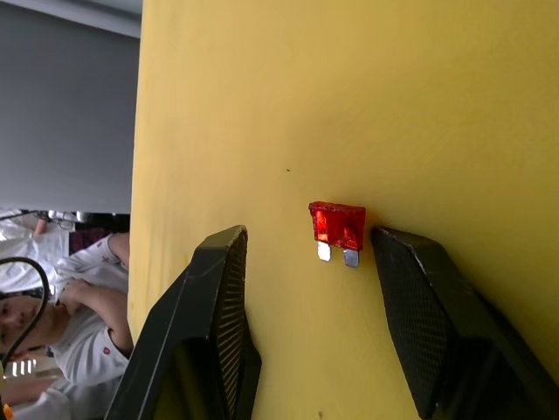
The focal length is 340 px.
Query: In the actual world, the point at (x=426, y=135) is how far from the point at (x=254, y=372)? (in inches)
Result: 4.5 inches
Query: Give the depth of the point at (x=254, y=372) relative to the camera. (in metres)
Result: 0.142 metres
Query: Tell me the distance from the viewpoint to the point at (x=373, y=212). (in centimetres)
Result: 9.8 centimetres
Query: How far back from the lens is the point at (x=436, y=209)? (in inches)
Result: 3.2 inches
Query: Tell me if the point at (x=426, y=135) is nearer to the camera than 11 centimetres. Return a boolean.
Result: true
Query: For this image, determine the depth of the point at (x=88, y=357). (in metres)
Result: 0.970 metres
